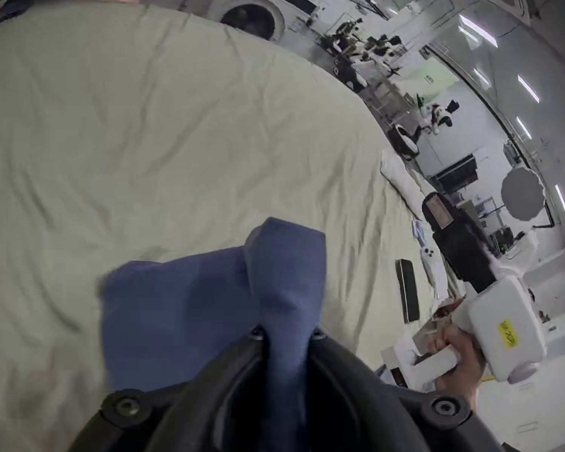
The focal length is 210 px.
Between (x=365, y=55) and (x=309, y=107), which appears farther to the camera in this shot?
(x=365, y=55)

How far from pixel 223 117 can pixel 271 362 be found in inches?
14.47

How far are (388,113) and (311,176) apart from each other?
570.5 cm

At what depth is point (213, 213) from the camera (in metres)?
0.264

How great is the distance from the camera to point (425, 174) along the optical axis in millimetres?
4073

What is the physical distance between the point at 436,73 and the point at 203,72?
567.9 centimetres

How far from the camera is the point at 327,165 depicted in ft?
1.528

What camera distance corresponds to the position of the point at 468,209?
2.543 meters

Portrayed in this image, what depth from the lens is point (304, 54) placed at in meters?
3.349

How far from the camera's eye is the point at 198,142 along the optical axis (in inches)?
11.29

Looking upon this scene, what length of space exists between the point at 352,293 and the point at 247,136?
0.330 m

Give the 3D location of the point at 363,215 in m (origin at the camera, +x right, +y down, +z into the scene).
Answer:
(0.183, -0.024, 0.465)

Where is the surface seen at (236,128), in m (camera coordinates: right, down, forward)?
(-0.079, -0.169, 0.344)

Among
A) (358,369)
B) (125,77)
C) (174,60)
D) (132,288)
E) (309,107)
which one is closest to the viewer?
(358,369)

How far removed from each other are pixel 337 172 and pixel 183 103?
35.3 cm

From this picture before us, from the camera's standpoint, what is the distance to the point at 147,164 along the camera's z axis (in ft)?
0.747

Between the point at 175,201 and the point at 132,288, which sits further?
the point at 175,201

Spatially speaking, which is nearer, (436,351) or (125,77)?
(436,351)

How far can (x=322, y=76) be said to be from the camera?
0.802 metres

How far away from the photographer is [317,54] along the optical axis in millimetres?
3991

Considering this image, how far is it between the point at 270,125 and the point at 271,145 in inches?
2.30

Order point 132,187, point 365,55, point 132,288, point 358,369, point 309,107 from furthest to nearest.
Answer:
point 365,55 → point 309,107 → point 132,187 → point 132,288 → point 358,369

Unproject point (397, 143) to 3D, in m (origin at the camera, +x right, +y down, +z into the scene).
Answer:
(2.114, -1.530, 3.408)
